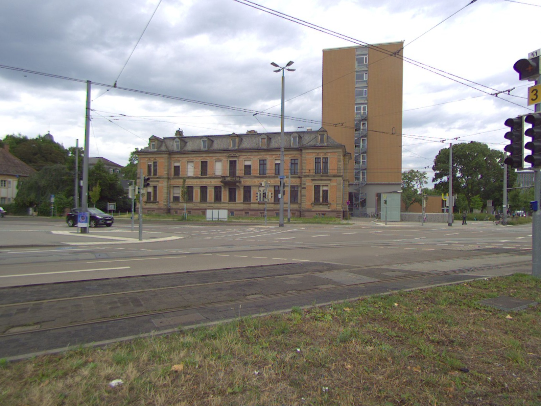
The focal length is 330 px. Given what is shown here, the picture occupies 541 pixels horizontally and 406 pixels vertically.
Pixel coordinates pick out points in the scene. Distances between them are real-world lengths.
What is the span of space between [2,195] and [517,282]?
79.0 metres

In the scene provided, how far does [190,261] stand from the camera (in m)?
9.19

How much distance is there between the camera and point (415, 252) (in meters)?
11.7

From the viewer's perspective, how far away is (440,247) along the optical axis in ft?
43.6

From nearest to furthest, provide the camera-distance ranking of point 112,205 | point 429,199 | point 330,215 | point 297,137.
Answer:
point 330,215, point 297,137, point 112,205, point 429,199

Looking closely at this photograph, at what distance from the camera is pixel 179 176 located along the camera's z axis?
57.7 metres

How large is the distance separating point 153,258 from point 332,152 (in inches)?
1729

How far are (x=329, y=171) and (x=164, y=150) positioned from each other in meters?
28.5

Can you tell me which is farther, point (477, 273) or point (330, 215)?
point (330, 215)

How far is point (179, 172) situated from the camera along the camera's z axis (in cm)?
5777

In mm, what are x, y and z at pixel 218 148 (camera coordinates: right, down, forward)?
(-8670, -8691, 55608)

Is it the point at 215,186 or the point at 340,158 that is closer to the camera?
the point at 340,158

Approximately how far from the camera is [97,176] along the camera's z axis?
60.6 m

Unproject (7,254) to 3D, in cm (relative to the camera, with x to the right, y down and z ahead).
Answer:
(-804, 153, 1018)

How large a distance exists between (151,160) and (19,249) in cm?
4926

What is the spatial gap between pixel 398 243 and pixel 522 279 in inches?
320

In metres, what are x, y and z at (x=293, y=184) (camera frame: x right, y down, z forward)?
(3.68, -2.79, 53.14)

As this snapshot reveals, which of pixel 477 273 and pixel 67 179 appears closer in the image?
pixel 477 273

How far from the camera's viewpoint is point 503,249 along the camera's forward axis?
1330 centimetres

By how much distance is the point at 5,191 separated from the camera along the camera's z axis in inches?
2475

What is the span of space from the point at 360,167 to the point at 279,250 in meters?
68.5

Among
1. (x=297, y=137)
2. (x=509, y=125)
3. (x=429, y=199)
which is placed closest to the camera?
(x=509, y=125)

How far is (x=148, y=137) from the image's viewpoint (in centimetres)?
5862
